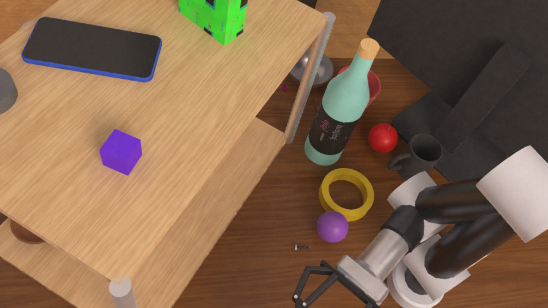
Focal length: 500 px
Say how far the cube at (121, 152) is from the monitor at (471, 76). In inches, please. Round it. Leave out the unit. 27
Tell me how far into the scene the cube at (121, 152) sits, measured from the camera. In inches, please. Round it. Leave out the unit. 21
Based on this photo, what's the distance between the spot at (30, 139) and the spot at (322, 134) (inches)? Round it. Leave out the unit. 20
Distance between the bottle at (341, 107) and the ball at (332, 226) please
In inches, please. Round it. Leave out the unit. 8
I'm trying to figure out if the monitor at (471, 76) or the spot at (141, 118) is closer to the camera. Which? spot at (141, 118)
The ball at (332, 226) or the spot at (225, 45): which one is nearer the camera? spot at (225, 45)
